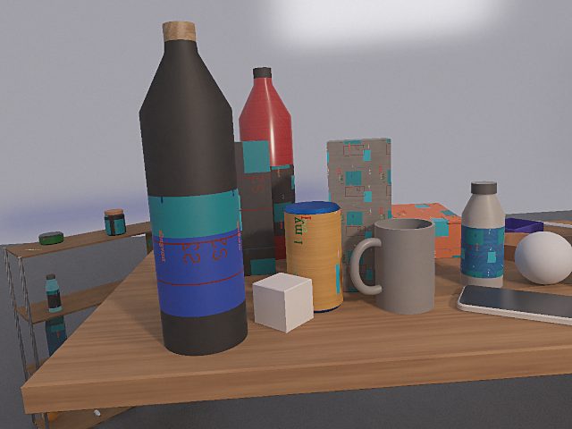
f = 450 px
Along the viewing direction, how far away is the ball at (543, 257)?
Its depth is about 54.1 centimeters.

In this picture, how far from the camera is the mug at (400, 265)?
Somewhere near 49.3 centimeters.

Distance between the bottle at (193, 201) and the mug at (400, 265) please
I'd say 23.7 centimeters.

